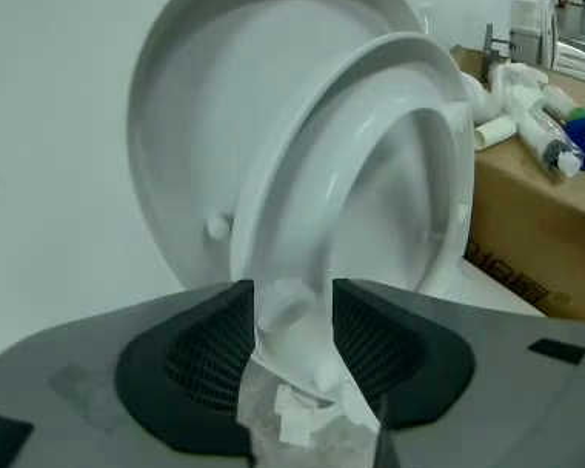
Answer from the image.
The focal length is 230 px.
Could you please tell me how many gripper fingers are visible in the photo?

Two fingers

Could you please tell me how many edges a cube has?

Twelve edges

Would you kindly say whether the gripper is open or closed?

The gripper is open.

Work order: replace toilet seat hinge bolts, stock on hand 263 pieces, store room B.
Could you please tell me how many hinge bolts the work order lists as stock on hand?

The work order lists 263 pieces in stock.

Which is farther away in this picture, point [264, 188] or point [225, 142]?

Point [225, 142].

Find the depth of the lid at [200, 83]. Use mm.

129 mm.

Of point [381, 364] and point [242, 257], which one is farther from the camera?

Point [242, 257].

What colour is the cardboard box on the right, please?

Brown

